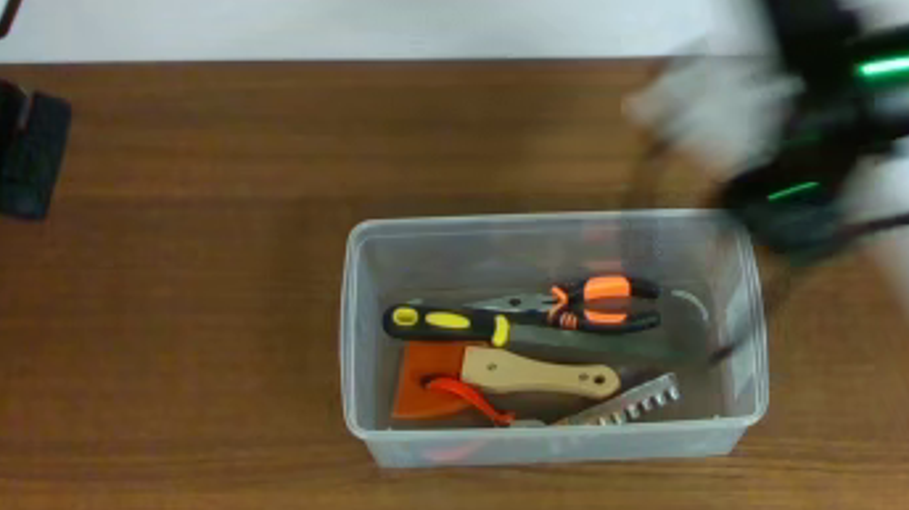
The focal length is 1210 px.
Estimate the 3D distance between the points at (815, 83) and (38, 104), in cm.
40.1
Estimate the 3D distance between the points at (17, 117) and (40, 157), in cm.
2.6
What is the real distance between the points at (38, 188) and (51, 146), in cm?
2.3
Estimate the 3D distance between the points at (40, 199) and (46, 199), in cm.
0.3
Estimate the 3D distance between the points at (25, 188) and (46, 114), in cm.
4.1
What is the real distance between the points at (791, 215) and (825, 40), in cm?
14.2
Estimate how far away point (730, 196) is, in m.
0.709
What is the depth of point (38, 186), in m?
0.637
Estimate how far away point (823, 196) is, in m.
0.664
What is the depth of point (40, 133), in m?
0.640
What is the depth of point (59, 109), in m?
0.641
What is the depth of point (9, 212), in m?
0.636
